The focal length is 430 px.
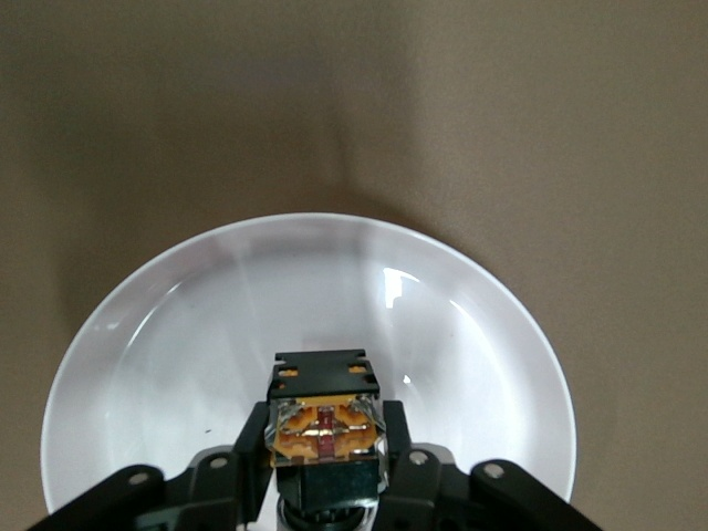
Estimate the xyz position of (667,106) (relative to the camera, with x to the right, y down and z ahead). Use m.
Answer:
(0.109, -0.056, 0.149)

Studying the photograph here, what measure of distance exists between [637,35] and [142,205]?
17.8 centimetres

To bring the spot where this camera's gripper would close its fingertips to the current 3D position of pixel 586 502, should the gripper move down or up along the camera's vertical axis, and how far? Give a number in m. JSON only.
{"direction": "down", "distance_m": 0.040}

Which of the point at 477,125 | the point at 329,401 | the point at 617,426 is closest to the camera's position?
the point at 329,401

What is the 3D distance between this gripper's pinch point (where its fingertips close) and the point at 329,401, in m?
0.04

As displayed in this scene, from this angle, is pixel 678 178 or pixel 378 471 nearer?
pixel 378 471

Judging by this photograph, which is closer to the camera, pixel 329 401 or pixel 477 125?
pixel 329 401

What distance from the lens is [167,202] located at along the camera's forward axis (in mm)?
146

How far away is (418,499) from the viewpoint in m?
0.09

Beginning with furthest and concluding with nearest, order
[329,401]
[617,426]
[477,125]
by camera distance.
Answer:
[617,426] → [477,125] → [329,401]

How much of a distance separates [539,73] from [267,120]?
9.4 centimetres

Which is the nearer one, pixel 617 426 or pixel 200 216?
pixel 200 216

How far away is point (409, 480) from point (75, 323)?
12.8 centimetres

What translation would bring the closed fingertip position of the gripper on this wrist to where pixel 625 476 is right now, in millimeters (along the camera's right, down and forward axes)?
(123, 28, 14)

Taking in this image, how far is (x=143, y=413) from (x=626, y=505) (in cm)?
20.0

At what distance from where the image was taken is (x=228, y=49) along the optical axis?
0.453 ft

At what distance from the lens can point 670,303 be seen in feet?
0.54

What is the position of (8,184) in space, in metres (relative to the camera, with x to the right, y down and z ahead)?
(-0.117, -0.028, 0.142)

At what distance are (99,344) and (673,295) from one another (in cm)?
20.9

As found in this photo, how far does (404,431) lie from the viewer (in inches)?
5.27

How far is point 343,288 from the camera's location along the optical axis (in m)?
0.15

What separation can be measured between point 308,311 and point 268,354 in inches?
0.86

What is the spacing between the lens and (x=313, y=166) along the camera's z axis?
0.15 metres

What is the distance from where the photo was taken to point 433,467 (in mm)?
113

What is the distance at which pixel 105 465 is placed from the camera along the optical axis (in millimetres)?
154

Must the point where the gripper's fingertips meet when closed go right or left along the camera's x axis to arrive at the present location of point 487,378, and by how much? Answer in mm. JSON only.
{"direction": "right", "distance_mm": 59}

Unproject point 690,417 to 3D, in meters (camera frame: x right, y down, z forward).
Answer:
(0.137, 0.062, 0.173)
